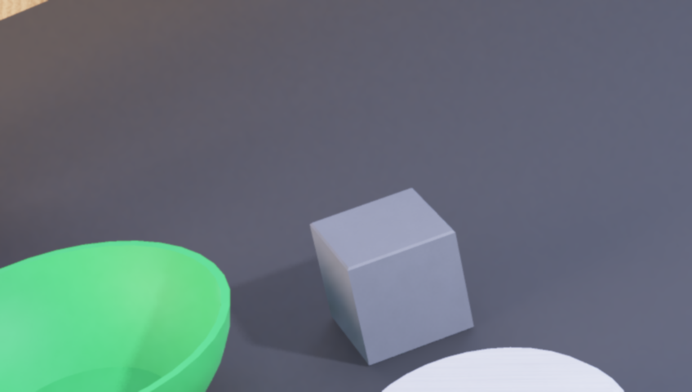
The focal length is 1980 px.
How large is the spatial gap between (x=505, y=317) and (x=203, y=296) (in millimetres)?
104

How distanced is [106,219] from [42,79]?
0.166 metres

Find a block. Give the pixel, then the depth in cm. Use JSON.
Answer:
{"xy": [392, 275], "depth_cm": 66.1}

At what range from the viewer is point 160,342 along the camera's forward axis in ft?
2.273

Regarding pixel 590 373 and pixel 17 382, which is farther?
pixel 17 382

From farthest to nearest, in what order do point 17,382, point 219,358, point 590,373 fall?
point 17,382 → point 219,358 → point 590,373

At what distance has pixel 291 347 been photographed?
0.694 metres

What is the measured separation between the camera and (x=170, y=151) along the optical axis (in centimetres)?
85.4

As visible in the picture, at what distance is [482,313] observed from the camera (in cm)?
68.9

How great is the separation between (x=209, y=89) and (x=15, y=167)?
0.097m

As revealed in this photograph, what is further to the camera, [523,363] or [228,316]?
[228,316]

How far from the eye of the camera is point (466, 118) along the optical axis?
82.6 cm

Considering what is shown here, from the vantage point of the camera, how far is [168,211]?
2.641 feet

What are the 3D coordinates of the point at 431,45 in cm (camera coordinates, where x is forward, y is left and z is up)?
(89.9, -3.9, 6.8)

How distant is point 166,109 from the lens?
0.894m

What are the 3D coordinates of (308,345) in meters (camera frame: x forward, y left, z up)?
(0.692, 0.013, -0.052)

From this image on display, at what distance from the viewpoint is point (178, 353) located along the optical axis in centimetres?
68.5

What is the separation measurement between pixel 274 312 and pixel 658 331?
143 mm
